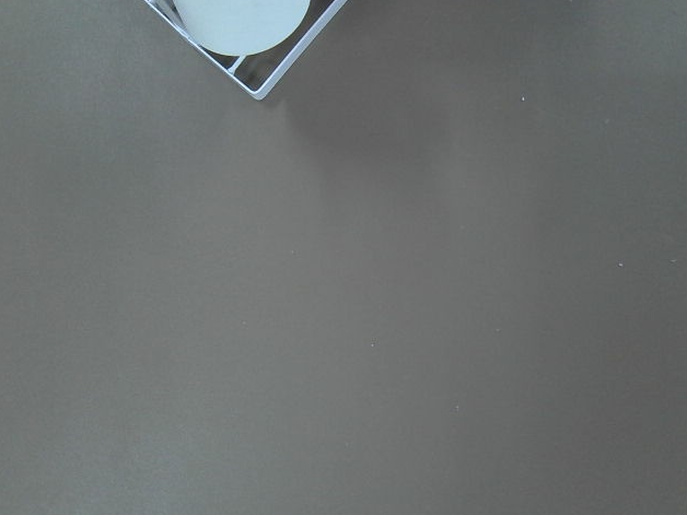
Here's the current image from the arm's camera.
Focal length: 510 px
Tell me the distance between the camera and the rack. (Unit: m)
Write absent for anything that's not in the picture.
~0.365 m.
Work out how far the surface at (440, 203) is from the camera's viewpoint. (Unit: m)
~0.359 m.
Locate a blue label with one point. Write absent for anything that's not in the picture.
absent
